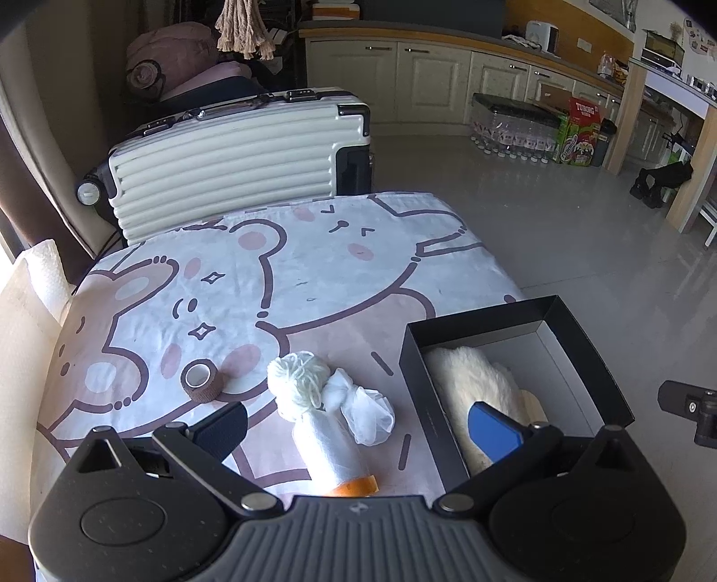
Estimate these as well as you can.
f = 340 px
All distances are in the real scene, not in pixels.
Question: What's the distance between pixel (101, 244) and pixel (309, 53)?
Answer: 104.8cm.

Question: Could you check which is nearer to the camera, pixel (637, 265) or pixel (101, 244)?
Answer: Pixel (101, 244).

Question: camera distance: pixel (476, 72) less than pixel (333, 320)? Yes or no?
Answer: No.

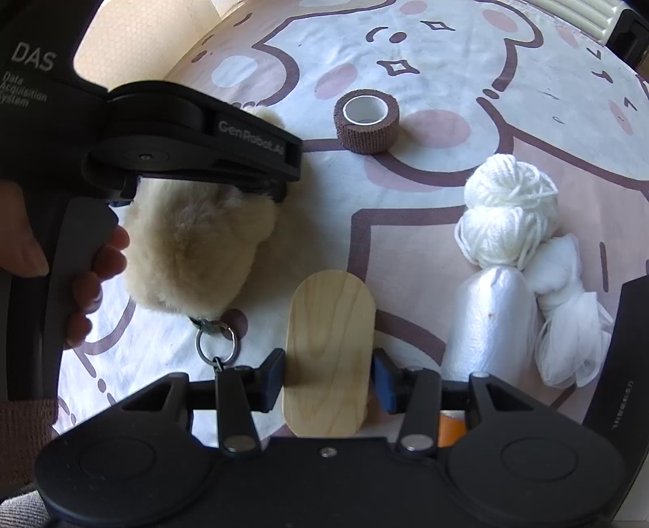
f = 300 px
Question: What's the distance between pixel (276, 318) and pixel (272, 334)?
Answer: 1.1cm.

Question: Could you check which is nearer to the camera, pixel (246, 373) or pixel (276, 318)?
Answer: Pixel (246, 373).

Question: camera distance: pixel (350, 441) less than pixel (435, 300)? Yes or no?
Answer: Yes.

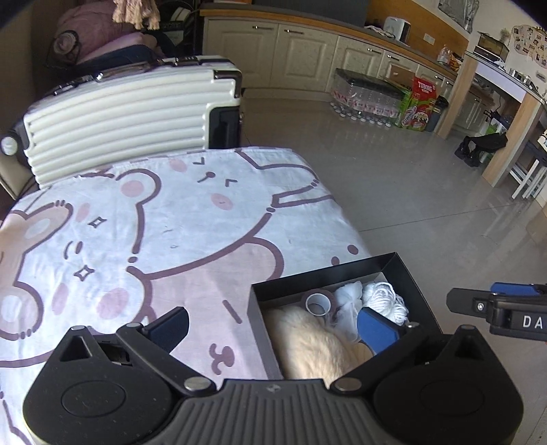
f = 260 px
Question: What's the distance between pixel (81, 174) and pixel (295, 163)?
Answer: 47.3cm.

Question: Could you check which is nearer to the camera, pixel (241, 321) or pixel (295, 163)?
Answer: Pixel (241, 321).

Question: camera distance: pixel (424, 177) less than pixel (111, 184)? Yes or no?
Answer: No.

